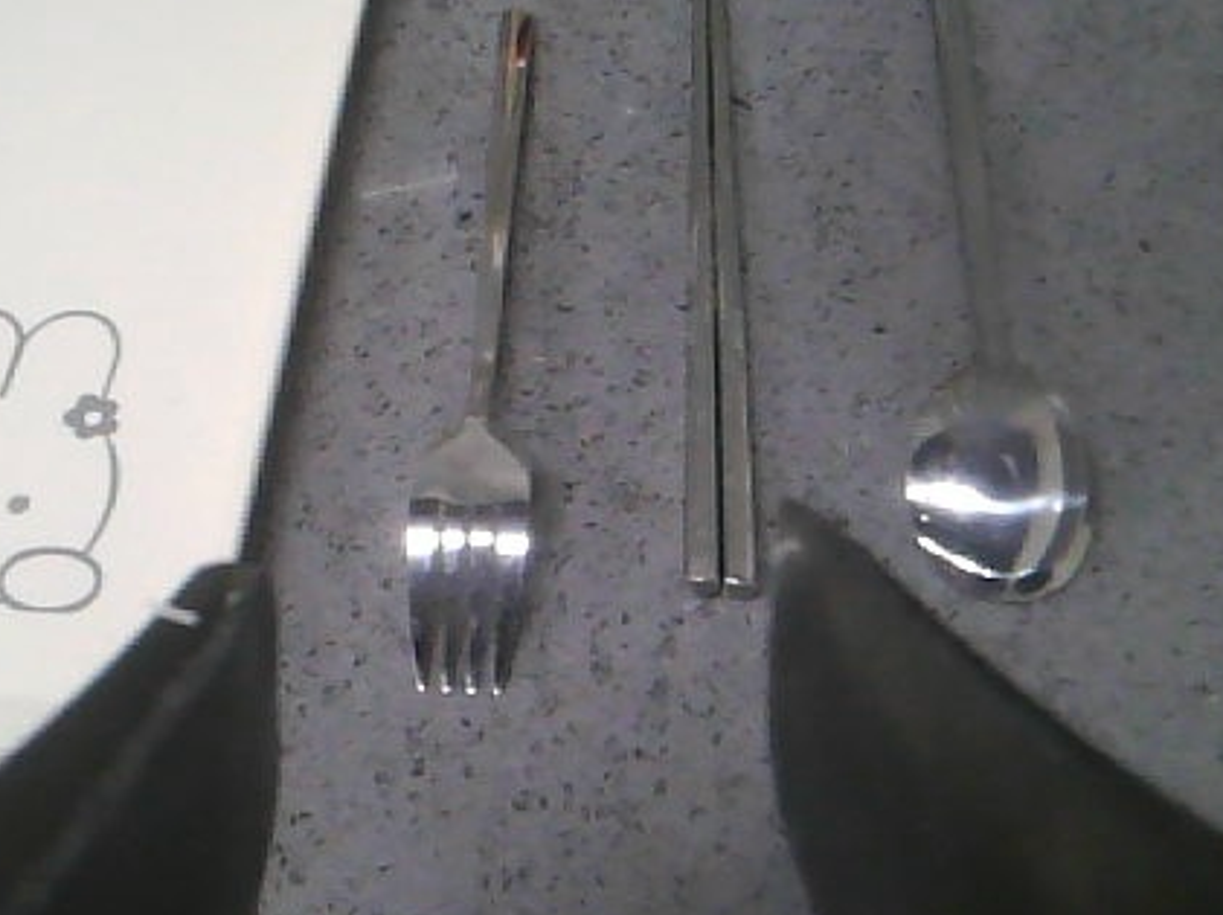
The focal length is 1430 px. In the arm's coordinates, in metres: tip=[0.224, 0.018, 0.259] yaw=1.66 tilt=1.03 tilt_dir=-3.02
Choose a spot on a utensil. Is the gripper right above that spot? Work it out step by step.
Utensil: pixel (721, 480)
Spot straight below the gripper: below the image
Error right in the image ≈ 0.031 m
Error up in the image ≈ 0.102 m
Image right, in the arm's axes = (cos(yaw), sin(yaw)) = (cos(1.66), sin(1.66)) = (-0.089, 0.996)
Image up, in the arm's axes = (-sin(yaw), cos(yaw)) = (-0.996, -0.089)
Move = error right × image right + error up × image up = 0.031 × (-0.089, 0.996) + 0.102 × (-0.996, -0.089) = (-0.104, 0.022) m
Goal = tip + move = (0.224, 0.018) + (-0.104, 0.022) = (0.120, 0.040) m
Distance to move = √((-0.104)² + 0.022²) = 0.106 m
Lined up (within 0.02 m)? 0.106 ≥ 0.02, so no
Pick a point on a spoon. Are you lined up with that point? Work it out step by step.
Spoon: pixel (997, 480)
Spot straight below the gripper: below the image
Error right in the image ≈ 0.087 m
Error up in the image ≈ 0.101 m
Image right, in the arm's axes = (cos(yaw), sin(yaw)) = (cos(1.66), sin(1.66)) = (-0.089, 0.996)
Image up, in the arm's axes = (-sin(yaw), cos(yaw)) = (-0.996, -0.089)
Move = error right × image right + error up × image up = 0.087 × (-0.089, 0.996) + 0.101 × (-0.996, -0.089) = (-0.108, 0.078) m
Goal = tip + move = (0.224, 0.018) + (-0.108, 0.078) = (0.116, 0.096) m
Distance to move = √((-0.108)² + 0.078²) = 0.133 m
Lined up (within 0.02 m)? 0.133 ≥ 0.02, so no
